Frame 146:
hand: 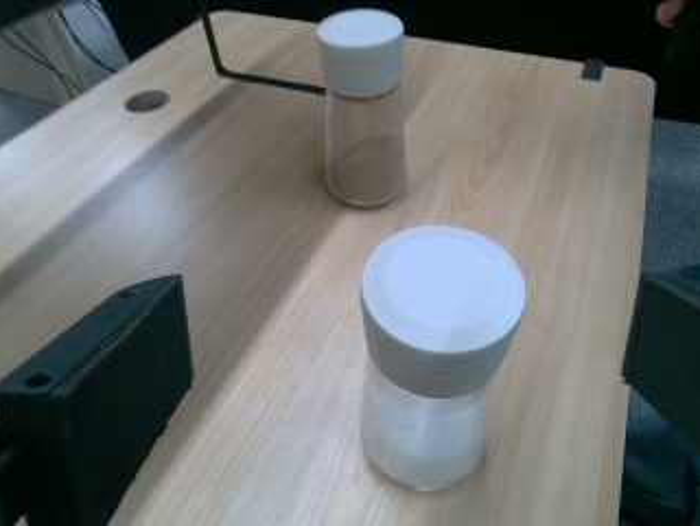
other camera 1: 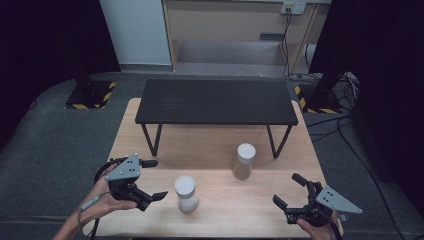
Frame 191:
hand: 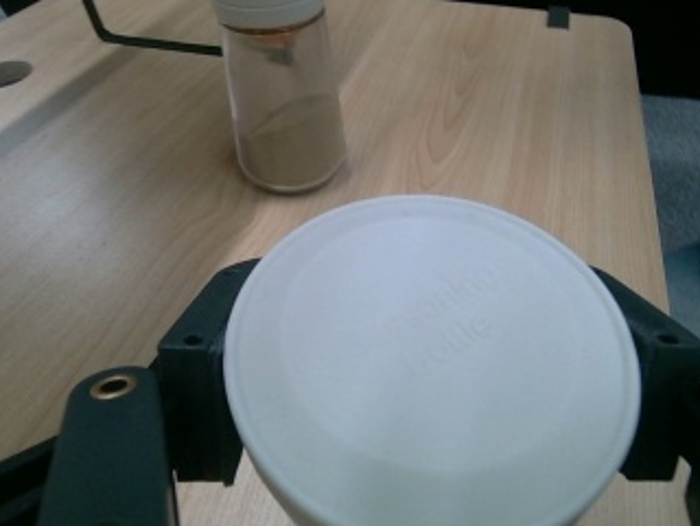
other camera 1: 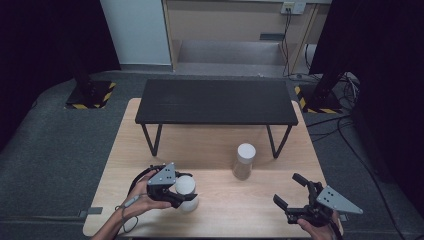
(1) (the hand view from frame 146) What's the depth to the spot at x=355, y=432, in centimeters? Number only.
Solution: 29
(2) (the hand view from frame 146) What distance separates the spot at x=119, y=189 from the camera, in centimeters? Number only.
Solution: 47
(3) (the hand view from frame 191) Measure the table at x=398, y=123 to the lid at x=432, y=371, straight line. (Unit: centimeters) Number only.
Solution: 34
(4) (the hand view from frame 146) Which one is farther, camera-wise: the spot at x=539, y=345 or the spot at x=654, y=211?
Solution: spot at x=654, y=211
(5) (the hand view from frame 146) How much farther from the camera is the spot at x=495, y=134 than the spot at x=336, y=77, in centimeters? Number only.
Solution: 15
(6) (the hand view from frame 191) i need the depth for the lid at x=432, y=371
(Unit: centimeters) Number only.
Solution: 7
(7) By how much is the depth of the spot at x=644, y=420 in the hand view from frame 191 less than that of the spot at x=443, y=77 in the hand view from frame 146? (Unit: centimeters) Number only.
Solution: 52
